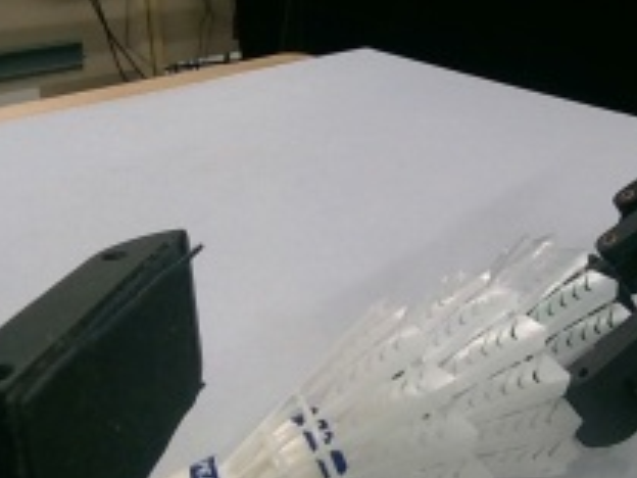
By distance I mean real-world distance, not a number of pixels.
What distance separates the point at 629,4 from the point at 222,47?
1.109 metres

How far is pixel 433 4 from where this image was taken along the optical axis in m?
1.381

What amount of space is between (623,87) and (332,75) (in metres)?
0.709

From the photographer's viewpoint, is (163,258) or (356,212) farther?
(356,212)

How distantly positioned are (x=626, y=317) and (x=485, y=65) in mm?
1223

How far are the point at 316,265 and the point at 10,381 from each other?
23.8cm

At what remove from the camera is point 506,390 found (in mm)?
161

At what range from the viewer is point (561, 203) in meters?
0.355

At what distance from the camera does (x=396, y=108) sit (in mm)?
501

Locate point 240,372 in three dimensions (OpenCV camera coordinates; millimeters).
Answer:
(-26, 46, 241)

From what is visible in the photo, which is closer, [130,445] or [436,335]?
[130,445]

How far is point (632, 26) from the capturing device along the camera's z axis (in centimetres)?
101.3

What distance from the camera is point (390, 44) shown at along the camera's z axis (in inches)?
60.07

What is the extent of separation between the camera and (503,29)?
1241mm

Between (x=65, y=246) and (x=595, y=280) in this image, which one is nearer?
(x=595, y=280)

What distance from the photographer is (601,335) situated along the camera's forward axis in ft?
0.572

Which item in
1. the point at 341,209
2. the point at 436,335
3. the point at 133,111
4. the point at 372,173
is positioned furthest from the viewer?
the point at 133,111

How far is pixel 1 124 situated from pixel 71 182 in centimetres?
11.2

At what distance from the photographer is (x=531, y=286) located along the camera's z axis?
0.185 m

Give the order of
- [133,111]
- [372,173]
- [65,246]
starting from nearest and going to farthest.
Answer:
[65,246] → [372,173] → [133,111]

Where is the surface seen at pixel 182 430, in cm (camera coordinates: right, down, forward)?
(-4.1, 5.9, 21.8)

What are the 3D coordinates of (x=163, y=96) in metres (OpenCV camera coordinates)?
(-0.113, -0.108, 0.521)

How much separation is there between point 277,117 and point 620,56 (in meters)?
0.813
